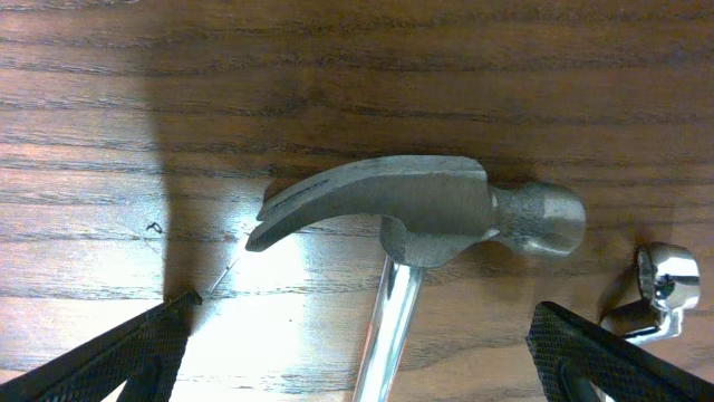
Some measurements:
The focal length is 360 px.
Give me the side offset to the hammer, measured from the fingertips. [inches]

0.7in right

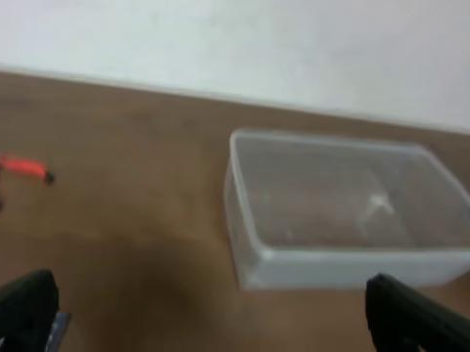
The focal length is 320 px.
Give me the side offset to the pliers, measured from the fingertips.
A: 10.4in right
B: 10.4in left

B

